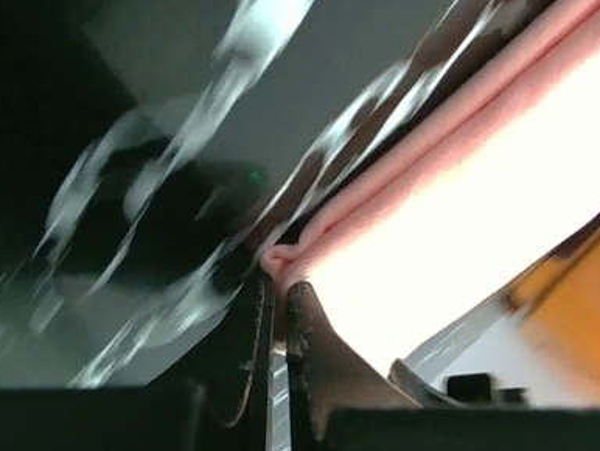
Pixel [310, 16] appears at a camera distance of 9 cm.
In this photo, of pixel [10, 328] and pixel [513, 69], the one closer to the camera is pixel [10, 328].
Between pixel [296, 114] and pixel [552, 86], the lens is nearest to pixel [296, 114].
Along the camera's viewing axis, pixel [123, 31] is 7 cm out.
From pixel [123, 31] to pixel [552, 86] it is 11 cm.
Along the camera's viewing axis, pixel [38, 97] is 7 cm out.
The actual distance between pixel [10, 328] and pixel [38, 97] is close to 5 cm.
